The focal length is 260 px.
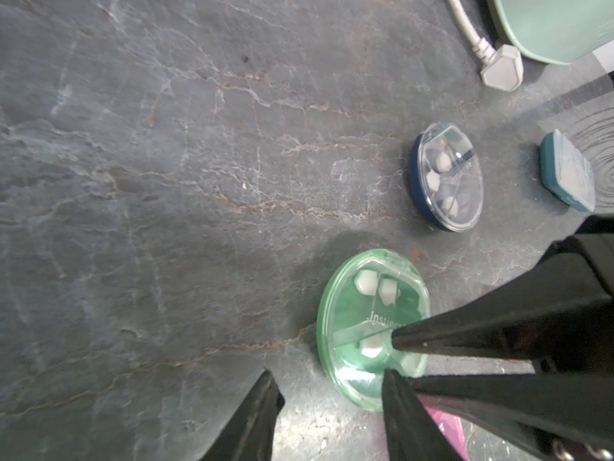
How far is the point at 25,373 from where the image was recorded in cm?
8.9

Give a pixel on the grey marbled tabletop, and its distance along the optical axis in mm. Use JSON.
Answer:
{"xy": [122, 200], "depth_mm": 106}

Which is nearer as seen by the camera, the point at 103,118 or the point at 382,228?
the point at 103,118

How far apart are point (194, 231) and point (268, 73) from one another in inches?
3.40

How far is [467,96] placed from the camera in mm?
227

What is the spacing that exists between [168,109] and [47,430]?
4.51 inches

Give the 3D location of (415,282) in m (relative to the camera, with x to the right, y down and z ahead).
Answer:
(0.065, 0.029, 0.148)

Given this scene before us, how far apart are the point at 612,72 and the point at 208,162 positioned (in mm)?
849

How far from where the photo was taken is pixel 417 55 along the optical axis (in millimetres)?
199

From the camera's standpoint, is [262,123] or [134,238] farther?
[262,123]

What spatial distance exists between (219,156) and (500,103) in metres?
0.295

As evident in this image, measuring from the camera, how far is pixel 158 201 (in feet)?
0.363

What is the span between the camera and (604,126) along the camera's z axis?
0.436 meters

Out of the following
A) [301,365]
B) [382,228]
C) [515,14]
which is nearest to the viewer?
[301,365]

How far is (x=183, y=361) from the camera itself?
10.8 cm

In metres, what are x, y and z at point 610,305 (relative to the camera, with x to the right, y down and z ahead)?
(0.115, 0.027, 0.087)

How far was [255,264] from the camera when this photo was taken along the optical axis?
0.125 metres

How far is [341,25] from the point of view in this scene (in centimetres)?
16.6
